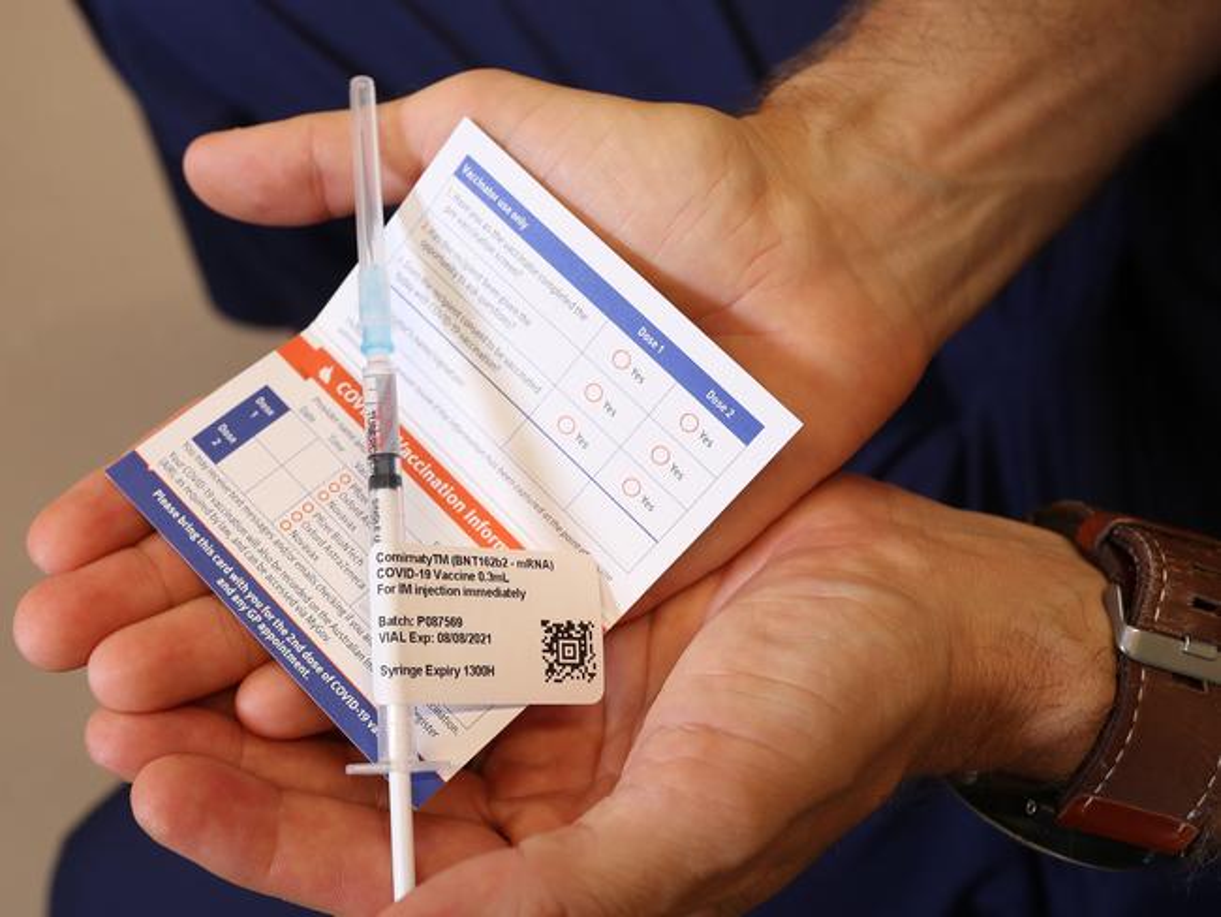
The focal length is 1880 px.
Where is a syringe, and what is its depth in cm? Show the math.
Location: (382, 466)
Endpoints: (365, 77), (399, 895)
Apparent size = √((399 − 365)² + (895 − 77)²) = 819 px
Real size ≈ 15.9 cm
Depth = focal length × real size / apparent size = 1880 × 15.9 / 819 = 36.5 cm
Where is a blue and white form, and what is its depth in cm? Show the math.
Location: (479, 425)
Endpoints: (181, 549), (694, 329)
Apparent size = √((694 − 181)² + (549 − 329)²) = 558 px
Real size ≈ 11.1 cm
Depth = focal length × real size / apparent size = 1880 × 11.1 / 558 = 37.4 cm
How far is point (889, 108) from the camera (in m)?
0.431
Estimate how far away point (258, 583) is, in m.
0.362
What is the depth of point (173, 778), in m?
0.328
